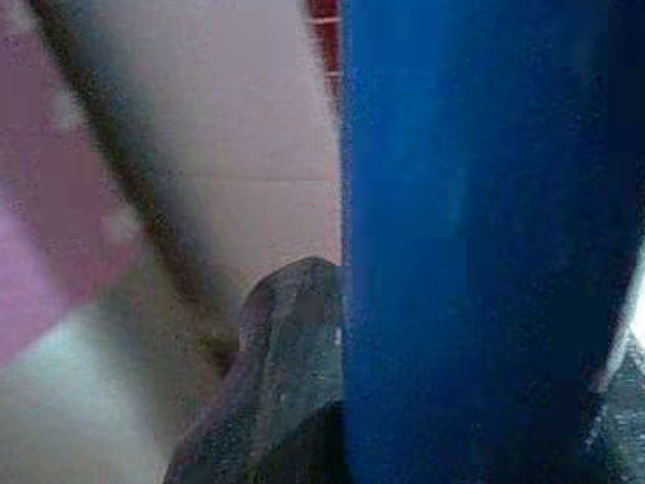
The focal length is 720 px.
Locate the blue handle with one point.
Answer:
(523, 107)

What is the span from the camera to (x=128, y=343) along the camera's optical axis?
0.871 m

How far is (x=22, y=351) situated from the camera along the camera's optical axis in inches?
29.96

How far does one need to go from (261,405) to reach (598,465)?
29 mm

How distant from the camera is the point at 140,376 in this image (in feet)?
2.910

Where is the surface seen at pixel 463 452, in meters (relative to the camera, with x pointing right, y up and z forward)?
(0.011, -0.016, 0.054)

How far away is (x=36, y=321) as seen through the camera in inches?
30.39

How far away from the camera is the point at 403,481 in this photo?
0.057 m

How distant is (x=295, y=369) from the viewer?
0.214ft

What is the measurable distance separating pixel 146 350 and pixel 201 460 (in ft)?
2.833

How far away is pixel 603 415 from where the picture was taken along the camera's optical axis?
6.2 cm

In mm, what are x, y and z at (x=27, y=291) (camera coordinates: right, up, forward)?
(-299, -51, 762)

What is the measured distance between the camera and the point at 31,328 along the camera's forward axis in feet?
2.522
